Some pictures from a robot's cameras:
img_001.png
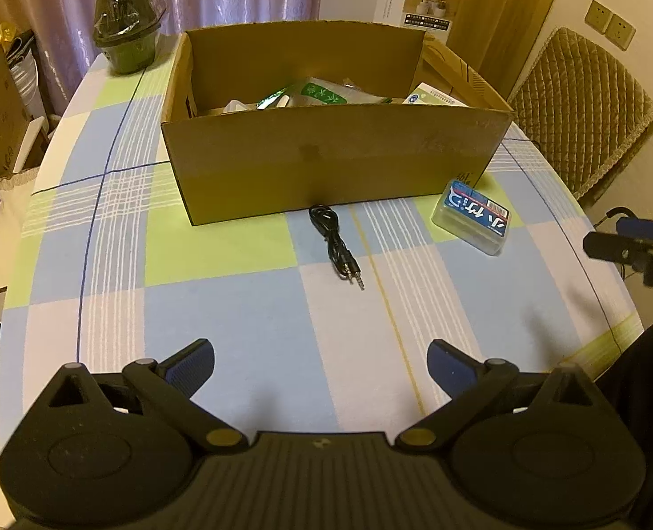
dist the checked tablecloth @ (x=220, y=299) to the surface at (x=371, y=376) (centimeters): 13.6
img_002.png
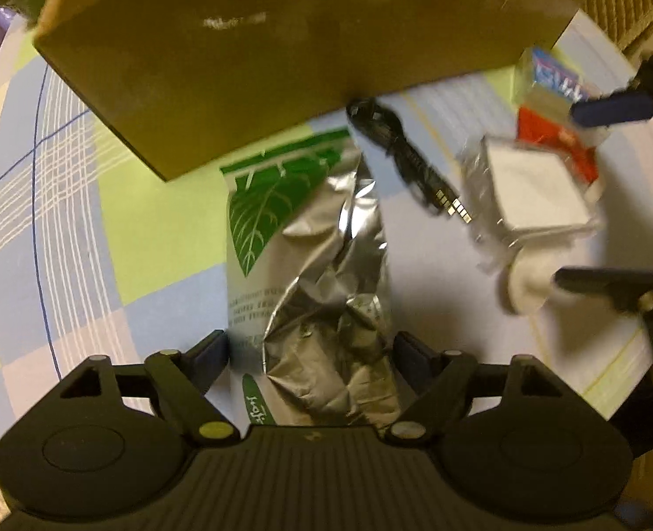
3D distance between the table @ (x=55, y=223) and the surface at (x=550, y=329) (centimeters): 31.4
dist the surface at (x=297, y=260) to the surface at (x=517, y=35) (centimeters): 21.8
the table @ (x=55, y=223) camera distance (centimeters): 16.0
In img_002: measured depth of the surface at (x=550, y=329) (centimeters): 15.6
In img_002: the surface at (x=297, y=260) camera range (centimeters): 12.3
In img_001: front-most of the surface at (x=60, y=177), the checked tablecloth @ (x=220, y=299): checked tablecloth @ (x=220, y=299)
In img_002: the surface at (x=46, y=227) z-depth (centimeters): 15.9
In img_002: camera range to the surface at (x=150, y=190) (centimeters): 16.5
